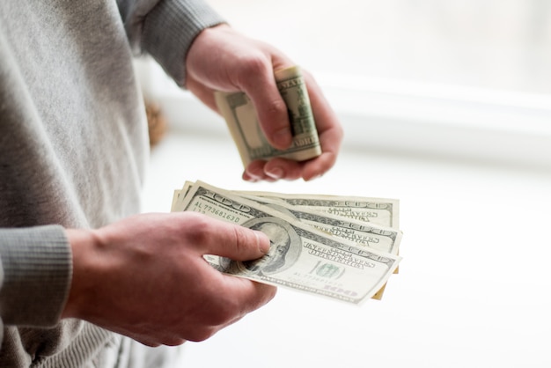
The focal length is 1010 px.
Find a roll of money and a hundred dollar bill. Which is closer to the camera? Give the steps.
Roll of money: at (252, 127), depth ≈ 82.2 cm
Hundred dollar bill: at (295, 250), depth ≈ 67.6 cm
Compare the depths: 67.6 < 82.2
Closer to the camera: hundred dollar bill
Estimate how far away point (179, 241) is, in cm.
59.1
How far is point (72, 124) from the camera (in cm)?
64.6
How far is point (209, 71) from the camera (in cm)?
73.2
